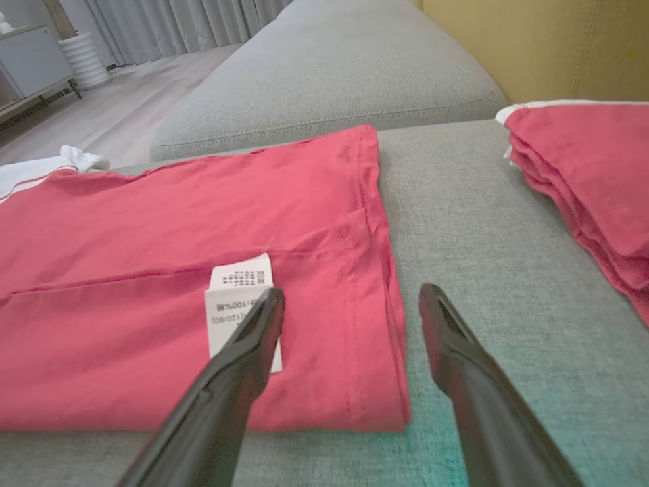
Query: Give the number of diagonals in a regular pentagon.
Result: Five diagonals
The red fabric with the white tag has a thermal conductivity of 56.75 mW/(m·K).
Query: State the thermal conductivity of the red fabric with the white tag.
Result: 56.75 mW/(m·K)
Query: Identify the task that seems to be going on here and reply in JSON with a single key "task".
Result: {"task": "folding clothes on a sofa"}
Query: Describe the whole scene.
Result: Folded red fabric items lie on a grey surface of a sofa, and the nearer one has a white printed tag on it. Two dark gripper fingers reach in from the bottom of the view. Behind are a grey cushion, a yellow upholstered part, a pale floor, a grey curtain, and a cabinet beside a white ribbed pot.
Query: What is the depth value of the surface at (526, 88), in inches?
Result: 17.5 in.
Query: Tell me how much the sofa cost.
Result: I can't tell the sofa's price from the photo.
